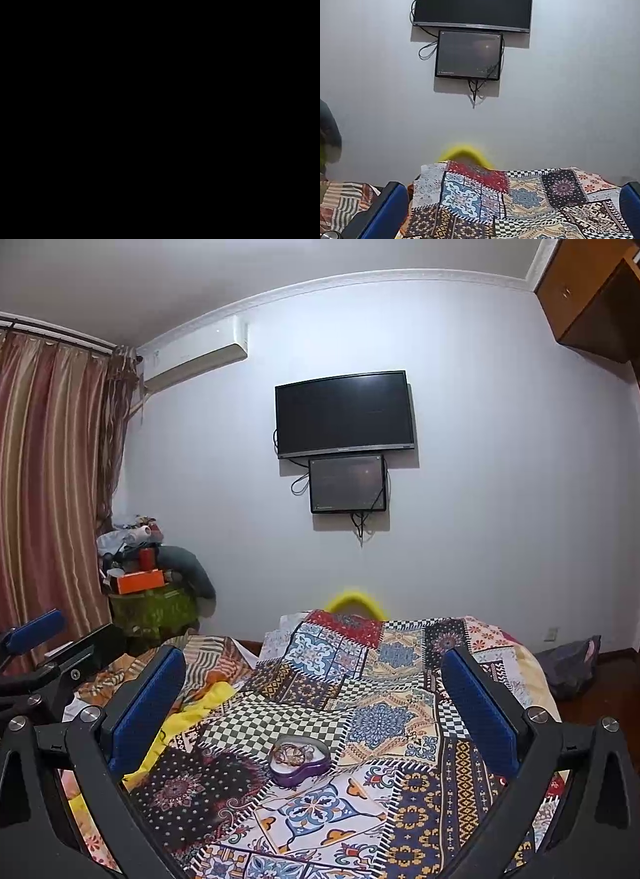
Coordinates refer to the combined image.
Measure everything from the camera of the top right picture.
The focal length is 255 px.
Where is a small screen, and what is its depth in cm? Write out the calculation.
Pixel: (469, 55)
Edge pixels: (436, 54), (502, 60)
Apparent span = √((502 - 436)² + (60 - 54)²) = 66 px
Real span ≈ 40.8 cm
Depth = focal length × real span / apparent span = 255 × 40.8 / 66 = 157.6 cm
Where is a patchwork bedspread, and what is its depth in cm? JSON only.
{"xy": [555, 218], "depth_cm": 67.7}
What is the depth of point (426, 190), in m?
0.75
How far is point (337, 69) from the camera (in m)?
1.43
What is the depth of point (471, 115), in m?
1.62
